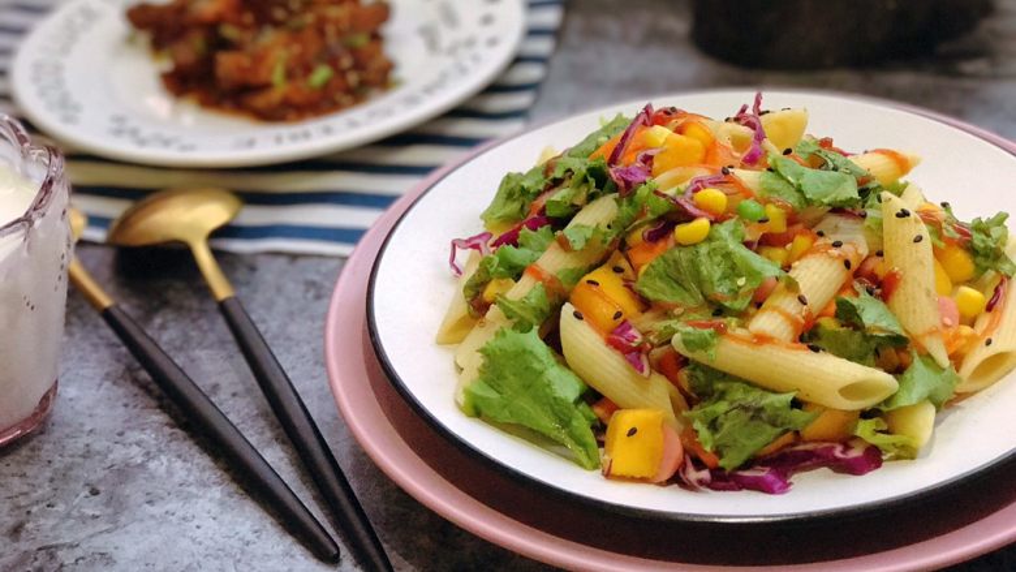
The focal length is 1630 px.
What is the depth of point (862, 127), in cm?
48.6
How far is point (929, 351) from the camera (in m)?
0.39
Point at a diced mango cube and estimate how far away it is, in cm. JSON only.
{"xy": [635, 443], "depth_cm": 38.2}
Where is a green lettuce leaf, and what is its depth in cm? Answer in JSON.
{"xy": [707, 271], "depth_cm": 39.9}
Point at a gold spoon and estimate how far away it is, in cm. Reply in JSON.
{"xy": [201, 409], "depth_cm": 45.4}
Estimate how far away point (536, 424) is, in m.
0.39
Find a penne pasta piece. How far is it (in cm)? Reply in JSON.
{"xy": [796, 371], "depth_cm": 38.8}
